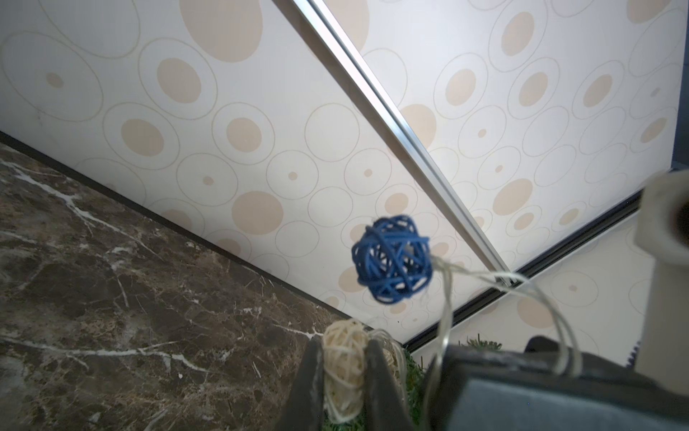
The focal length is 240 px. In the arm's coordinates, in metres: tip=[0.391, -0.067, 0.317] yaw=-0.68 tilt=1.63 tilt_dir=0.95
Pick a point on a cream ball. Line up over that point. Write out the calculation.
Cream ball: at (341, 376)
Going straight down, the gripper lands at: (342, 351)
Error right in the picture ≈ -0.003 m
Error up in the picture ≈ -0.011 m
Picture right, in the arm's axes = (cos(yaw), sin(yaw)) = (cos(-0.68), sin(-0.68)) = (0.778, -0.629)
Picture up, in the arm's axes = (-sin(yaw), cos(yaw)) = (0.629, 0.778)
Move = error right · picture right + error up · picture up = -0.003 · (0.778, -0.629) + (-0.011) · (0.629, 0.778) = (-0.009, -0.007) m
Goal = tip + move = (0.391, -0.067) + (-0.009, -0.007) = (0.382, -0.074) m
Distance to move = √((-0.009)² + (-0.007)²) = 0.011 m
Lined up already (within 0.02 m)? 0.011 < 0.02, so yes
